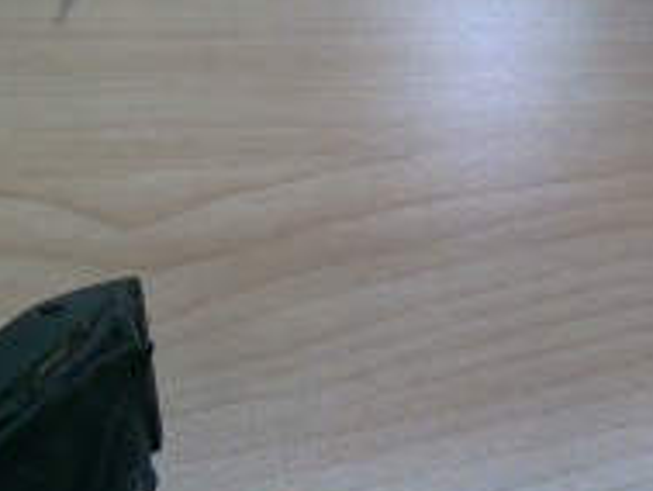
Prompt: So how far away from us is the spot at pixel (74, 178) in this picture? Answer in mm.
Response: The depth is 159 mm.

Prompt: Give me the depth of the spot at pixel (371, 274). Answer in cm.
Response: 14 cm from the camera.

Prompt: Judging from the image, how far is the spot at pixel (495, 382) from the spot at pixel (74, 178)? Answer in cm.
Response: approx 9 cm

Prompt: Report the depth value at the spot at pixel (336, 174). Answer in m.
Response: The camera is 0.16 m from the spot at pixel (336, 174).

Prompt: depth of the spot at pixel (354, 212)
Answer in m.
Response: 0.15 m or so.

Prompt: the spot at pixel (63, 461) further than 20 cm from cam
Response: No.

